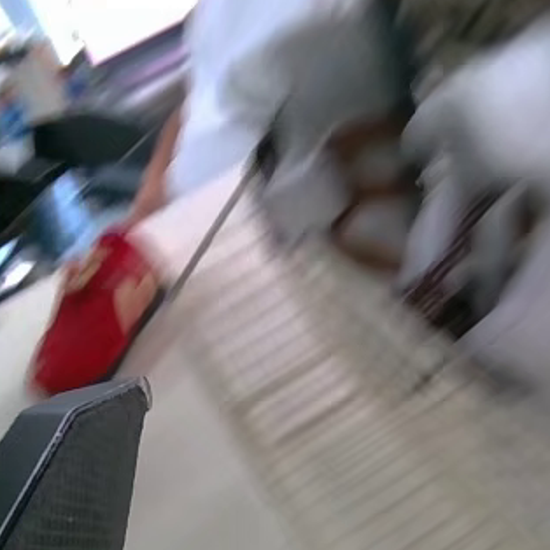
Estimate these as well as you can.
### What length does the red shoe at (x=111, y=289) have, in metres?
0.136 metres

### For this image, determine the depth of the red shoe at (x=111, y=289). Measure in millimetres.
534 millimetres

